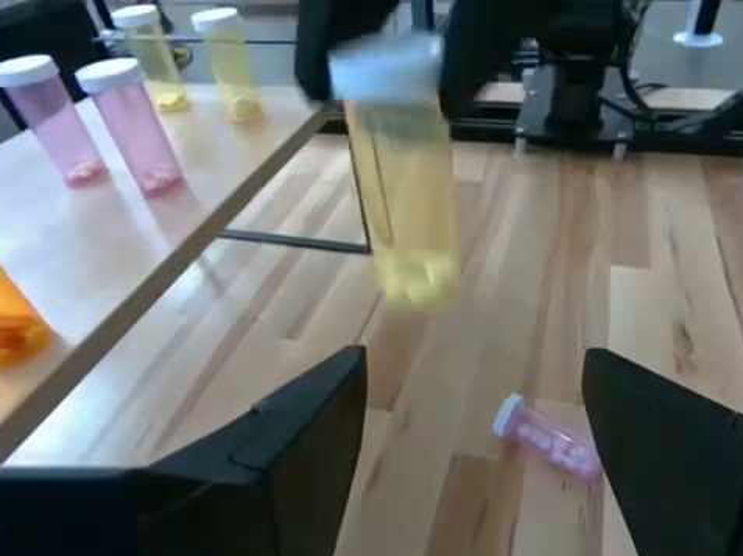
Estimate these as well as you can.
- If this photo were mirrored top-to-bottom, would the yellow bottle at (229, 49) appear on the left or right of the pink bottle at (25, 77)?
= right
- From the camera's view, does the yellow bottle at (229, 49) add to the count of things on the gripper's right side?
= no
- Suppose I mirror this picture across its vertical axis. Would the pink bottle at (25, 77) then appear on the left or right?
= right
